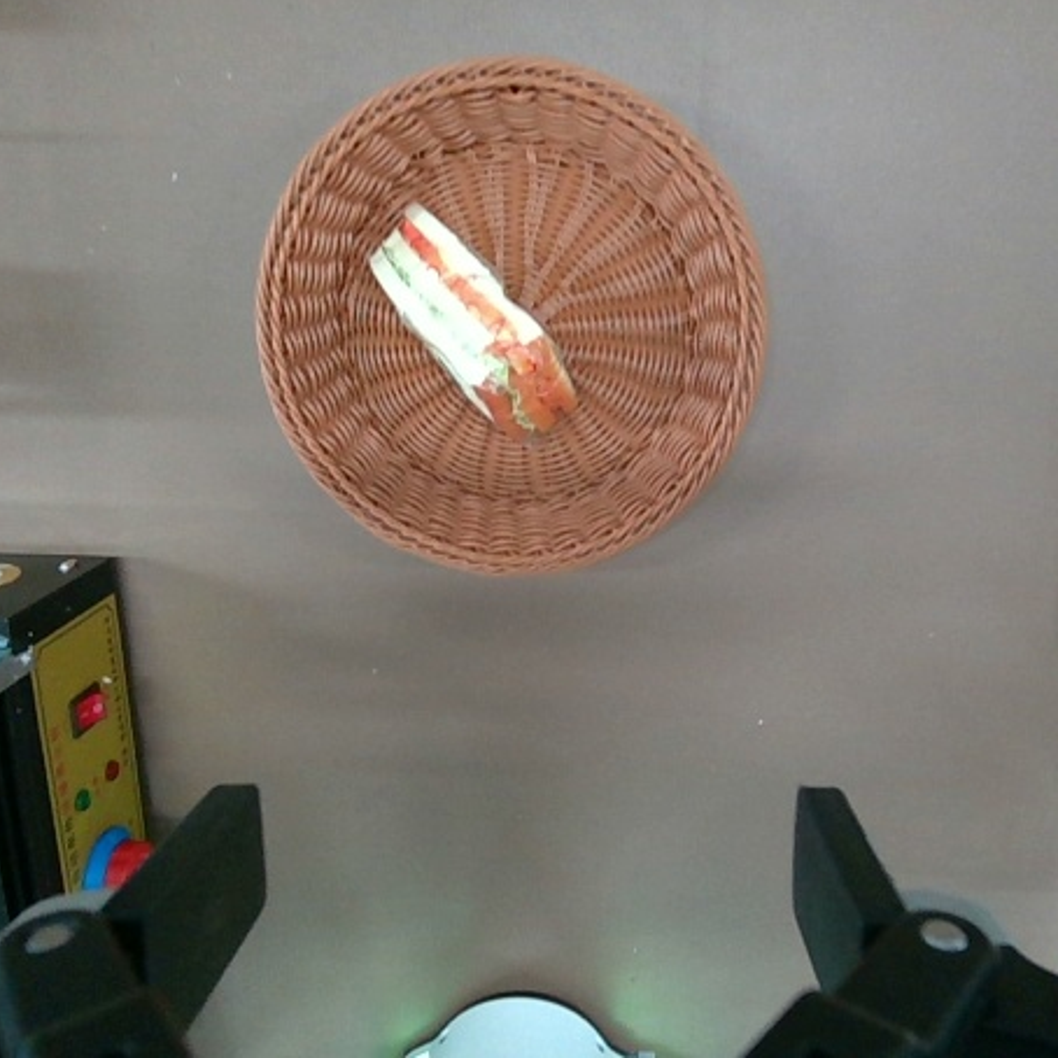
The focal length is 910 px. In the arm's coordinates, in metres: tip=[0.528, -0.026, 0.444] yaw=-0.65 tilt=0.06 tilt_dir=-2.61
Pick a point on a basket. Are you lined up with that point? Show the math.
Basket: pixel (609, 224)
Going straight down, the gripper lands at: (594, 446)
Gap right in the image ≈ 0.011 m
Gap up in the image ≈ 0.135 m
Image right, in the arm's axes = (cos(yaw), sin(yaw)) = (cos(-0.65), sin(-0.65)) = (0.796, -0.605)
Image up, in the arm's axes = (-sin(yaw), cos(yaw)) = (0.605, 0.796)
Move = gap right * image right + gap up * image up = 0.011 * (0.796, -0.605) + 0.135 * (0.605, 0.796) = (0.090, 0.101) m
New position = tip + move = (0.528, -0.026) + (0.090, 0.101) = (0.618, 0.075) m
Length of the move = sqrt(0.090^2 + 0.101^2) = 0.135 m
Lined up (within 0.02 m)? 0.135 >= 0.02, so no
